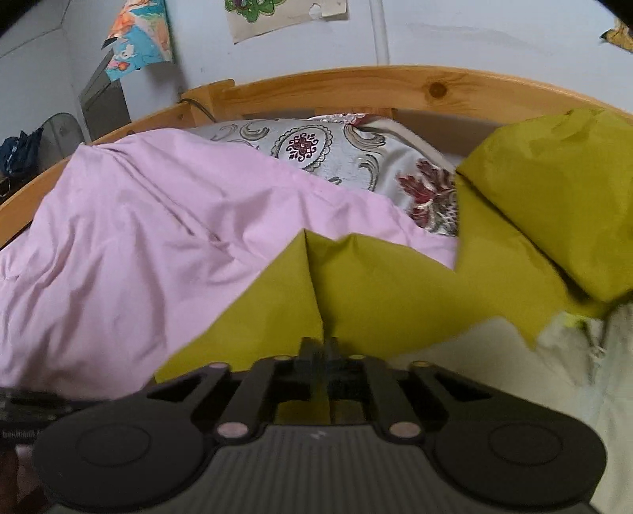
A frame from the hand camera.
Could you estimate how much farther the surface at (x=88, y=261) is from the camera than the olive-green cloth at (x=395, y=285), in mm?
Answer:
Approx. 46 mm
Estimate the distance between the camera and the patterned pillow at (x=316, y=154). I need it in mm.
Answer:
Approx. 314 mm
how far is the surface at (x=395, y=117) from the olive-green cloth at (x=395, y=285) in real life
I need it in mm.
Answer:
Approx. 248 mm
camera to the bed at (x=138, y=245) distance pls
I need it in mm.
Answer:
Approx. 236 mm
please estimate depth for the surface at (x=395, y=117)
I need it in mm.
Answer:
Approx. 320 mm
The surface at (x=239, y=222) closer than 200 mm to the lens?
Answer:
Nope
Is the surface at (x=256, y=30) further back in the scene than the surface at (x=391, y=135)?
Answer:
Yep
